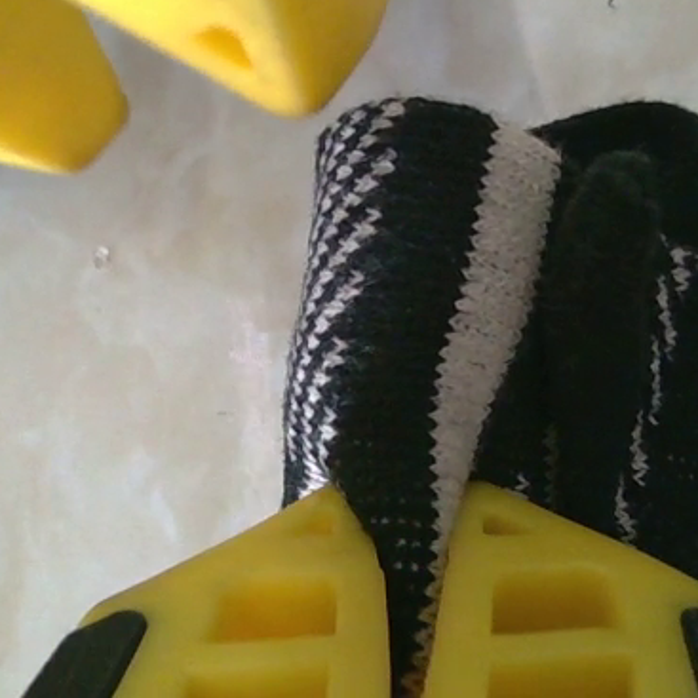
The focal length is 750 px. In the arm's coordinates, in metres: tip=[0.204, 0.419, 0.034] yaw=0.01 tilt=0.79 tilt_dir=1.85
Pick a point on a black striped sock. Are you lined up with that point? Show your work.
Black striped sock: at (406, 299)
Spot straight below the gripper: (433, 522)
Gap right in the image ~ 0.006 m, after correcting for the viewing angle (in raw pixels, the point is left of the landing spot)
Gap up in the image ~ 0.025 m
Image right, in the arm's axes = (cos(yaw), sin(yaw)) = (cos(0.01), sin(0.01)) = (1.000, 0.010)
Image up, in the arm's axes = (-sin(yaw), cos(yaw)) = (-0.010, 1.000)
Move = gap right * image right + gap up * image up = 0.006 * (1.000, 0.010) + 0.025 * (-0.010, 1.000) = (0.006, 0.025) m
New position = tip + move = (0.204, 0.419) + (0.006, 0.025) = (0.210, 0.444) m
Length of the move = sqrt(0.006**2 + 0.025**2) = 0.026 m
Lined up (within 0.02 m)? 0.026 >= 0.02, so no
